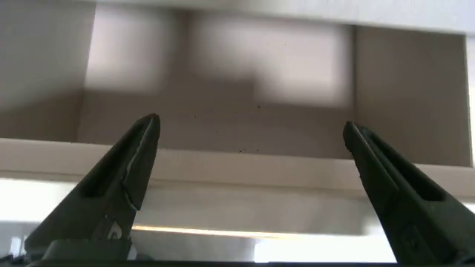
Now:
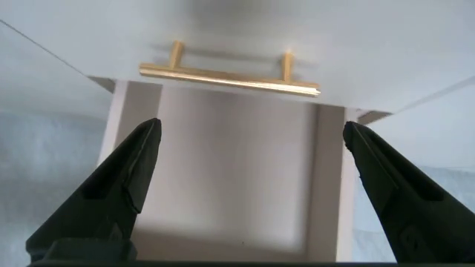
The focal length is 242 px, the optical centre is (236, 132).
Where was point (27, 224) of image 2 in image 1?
out of view
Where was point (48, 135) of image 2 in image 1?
out of view
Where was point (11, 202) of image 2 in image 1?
out of view
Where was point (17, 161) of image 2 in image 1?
out of view
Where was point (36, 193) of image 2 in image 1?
out of view
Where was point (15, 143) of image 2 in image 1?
out of view
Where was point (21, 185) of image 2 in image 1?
out of view
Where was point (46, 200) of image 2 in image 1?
out of view
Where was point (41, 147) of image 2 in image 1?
out of view
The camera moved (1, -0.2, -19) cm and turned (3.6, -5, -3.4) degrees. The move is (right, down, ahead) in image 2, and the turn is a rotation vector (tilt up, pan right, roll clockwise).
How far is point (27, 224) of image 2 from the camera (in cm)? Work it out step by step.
In image 1: out of view, so can't triangulate
Depth ≈ 78.8 cm
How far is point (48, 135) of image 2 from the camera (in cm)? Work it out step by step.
In image 1: out of view, so can't triangulate
Depth ≈ 81.8 cm
